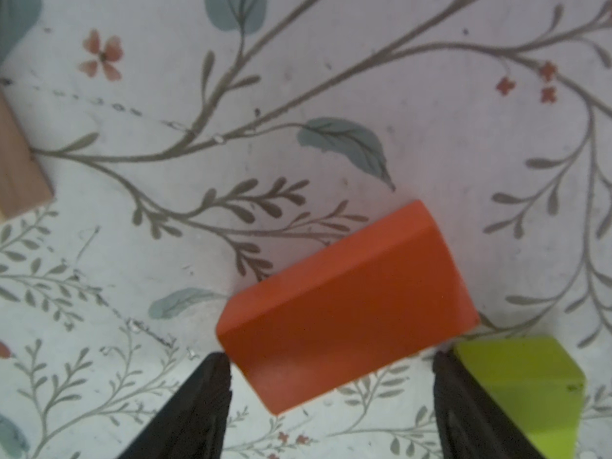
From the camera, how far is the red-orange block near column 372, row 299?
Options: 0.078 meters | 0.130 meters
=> 0.078 meters
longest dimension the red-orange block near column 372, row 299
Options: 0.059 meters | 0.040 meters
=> 0.059 meters
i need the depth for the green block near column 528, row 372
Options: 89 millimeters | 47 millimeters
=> 89 millimeters
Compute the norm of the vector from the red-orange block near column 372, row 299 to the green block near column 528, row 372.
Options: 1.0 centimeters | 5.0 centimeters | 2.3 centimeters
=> 5.0 centimeters
